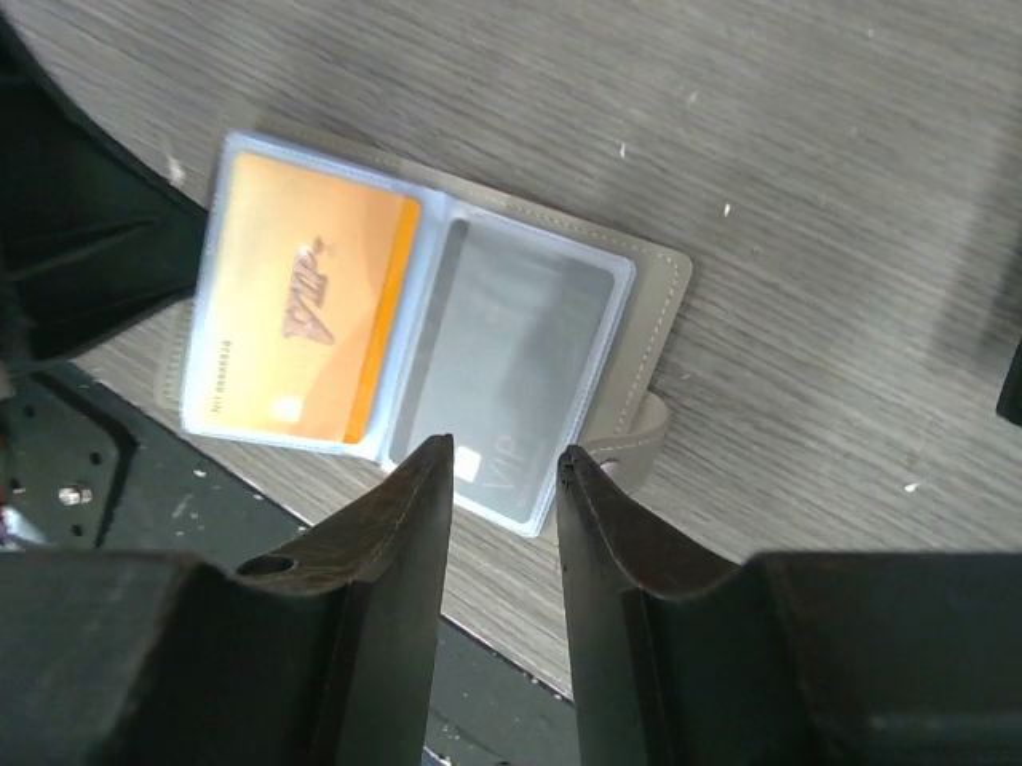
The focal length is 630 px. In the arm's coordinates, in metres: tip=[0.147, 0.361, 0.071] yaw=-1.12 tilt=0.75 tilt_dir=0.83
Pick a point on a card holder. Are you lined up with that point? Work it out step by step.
Card holder: at (516, 383)
Going straight down, the gripper lands at: (559, 410)
Error right in the picture ≈ -0.014 m
Error up in the picture ≈ 0.008 m
Picture right, in the arm's axes = (cos(yaw), sin(yaw)) = (cos(-1.12), sin(-1.12)) = (0.436, -0.900)
Picture up, in the arm's axes = (-sin(yaw), cos(yaw)) = (0.900, 0.436)
Move = error right × picture right + error up × picture up = -0.014 × (0.436, -0.900) + 0.008 × (0.900, 0.436) = (0.001, 0.016) m
Goal = tip + move = (0.147, 0.361) + (0.001, 0.016) = (0.148, 0.377) m
Distance to move = √(0.001² + 0.016²) = 0.016 m
Lined up (within 0.02 m)? 0.016 < 0.02, so yes
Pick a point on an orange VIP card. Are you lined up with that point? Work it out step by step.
Orange VIP card: at (313, 251)
Going straight down, the gripper lands at: (559, 410)
Error right in the picture ≈ -0.067 m
Error up in the picture ≈ 0.049 m
Picture right, in the arm's axes = (cos(yaw), sin(yaw)) = (cos(-1.12), sin(-1.12)) = (0.436, -0.900)
Picture up, in the arm's axes = (-sin(yaw), cos(yaw)) = (0.900, 0.436)
Move = error right × picture right + error up × picture up = -0.067 × (0.436, -0.900) + 0.049 × (0.900, 0.436) = (0.015, 0.082) m
Goal = tip + move = (0.147, 0.361) + (0.015, 0.082) = (0.162, 0.443) m
Distance to move = √(0.015² + 0.082²) = 0.083 m
Lined up (within 0.02 m)? 0.083 ≥ 0.02, so no
